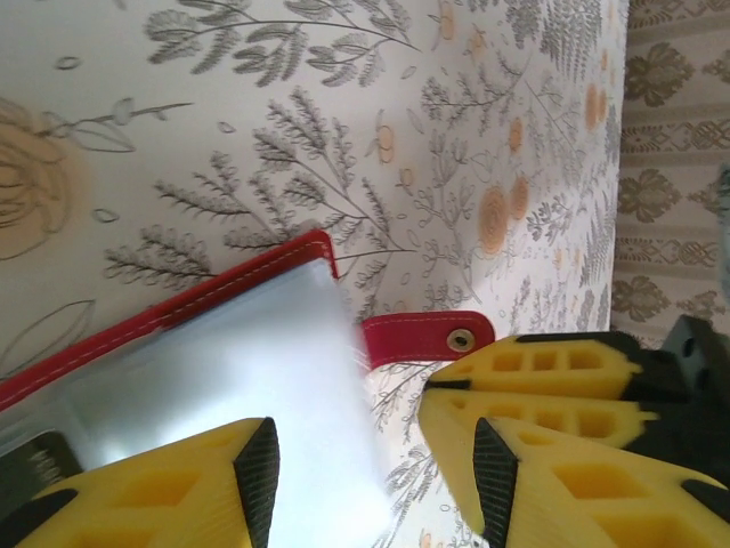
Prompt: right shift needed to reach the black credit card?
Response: no

